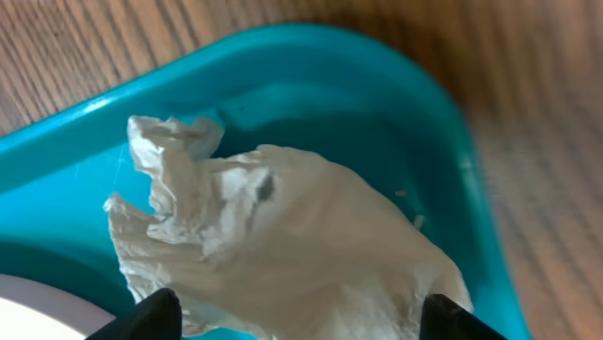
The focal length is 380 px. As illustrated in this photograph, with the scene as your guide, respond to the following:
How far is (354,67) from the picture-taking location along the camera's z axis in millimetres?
102

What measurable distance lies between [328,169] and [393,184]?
0.075 ft

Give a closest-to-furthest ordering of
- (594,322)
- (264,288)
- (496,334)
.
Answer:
(496,334)
(264,288)
(594,322)

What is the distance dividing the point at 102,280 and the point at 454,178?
0.404 ft

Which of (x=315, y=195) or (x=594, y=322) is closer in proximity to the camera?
(x=315, y=195)

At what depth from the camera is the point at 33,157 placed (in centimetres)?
12.0

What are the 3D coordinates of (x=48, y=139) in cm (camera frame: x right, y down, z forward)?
(-7.7, -0.9, 11.6)

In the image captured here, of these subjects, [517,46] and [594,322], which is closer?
[517,46]

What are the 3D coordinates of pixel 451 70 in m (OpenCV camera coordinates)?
(0.042, -0.028, 0.108)

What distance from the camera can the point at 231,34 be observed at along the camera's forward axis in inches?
4.36

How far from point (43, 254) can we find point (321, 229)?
104 mm

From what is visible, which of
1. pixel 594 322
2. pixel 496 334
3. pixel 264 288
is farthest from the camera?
pixel 594 322

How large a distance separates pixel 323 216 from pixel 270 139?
0.097 ft

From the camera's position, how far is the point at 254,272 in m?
0.099

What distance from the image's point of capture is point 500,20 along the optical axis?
4.05 inches

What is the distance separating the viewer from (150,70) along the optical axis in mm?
116

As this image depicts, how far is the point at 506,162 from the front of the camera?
11.3cm

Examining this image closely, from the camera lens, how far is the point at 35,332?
124mm

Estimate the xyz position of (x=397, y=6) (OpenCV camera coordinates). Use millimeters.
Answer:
(26, -44, 104)

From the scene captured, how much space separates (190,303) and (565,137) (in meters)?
0.114

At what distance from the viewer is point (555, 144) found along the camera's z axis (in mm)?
111

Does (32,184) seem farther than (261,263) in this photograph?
Yes

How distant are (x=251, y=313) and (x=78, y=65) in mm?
91
